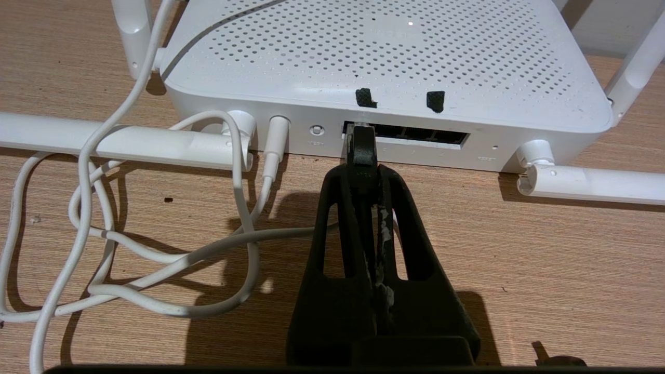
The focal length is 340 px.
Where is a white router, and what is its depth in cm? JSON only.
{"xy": [460, 73], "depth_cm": 15.2}
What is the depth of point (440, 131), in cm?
14.8
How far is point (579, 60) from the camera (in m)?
0.166
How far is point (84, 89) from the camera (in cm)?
17.6
